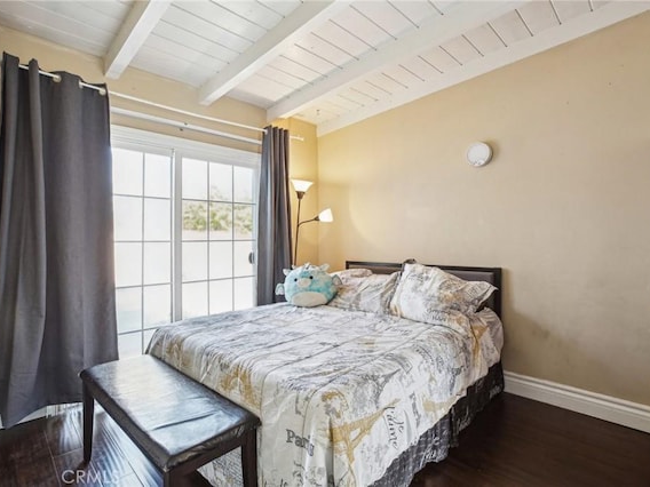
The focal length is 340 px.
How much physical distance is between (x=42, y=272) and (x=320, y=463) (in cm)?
206

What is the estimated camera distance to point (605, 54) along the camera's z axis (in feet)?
7.25

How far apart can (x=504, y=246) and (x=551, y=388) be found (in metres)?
1.02

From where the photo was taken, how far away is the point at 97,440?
6.46ft

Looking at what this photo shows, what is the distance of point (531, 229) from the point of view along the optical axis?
2.50m

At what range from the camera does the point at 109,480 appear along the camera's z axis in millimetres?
1637

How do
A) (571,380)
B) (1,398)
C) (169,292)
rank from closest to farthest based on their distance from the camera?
(1,398), (571,380), (169,292)

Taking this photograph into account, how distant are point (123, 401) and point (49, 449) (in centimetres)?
95

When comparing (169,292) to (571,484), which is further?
(169,292)

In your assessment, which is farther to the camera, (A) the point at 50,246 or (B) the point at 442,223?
(B) the point at 442,223

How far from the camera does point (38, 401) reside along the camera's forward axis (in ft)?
7.04

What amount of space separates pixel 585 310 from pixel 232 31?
2.95 metres

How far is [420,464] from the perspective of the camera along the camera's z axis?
5.44ft

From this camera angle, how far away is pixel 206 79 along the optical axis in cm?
290

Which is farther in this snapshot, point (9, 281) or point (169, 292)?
point (169, 292)

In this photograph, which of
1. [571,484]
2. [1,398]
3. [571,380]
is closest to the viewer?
[571,484]

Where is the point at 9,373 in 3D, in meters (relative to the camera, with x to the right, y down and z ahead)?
(-1.91, 0.78, 2.00)

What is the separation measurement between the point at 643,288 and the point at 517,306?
0.69 metres

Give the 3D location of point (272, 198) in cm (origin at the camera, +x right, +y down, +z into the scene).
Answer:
(-52, -45, 337)

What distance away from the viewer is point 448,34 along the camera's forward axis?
6.94 ft

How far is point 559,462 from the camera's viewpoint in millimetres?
1819

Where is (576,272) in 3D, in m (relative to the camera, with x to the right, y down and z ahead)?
(1.66, 0.19, 2.33)

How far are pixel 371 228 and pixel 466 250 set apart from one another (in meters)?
0.96
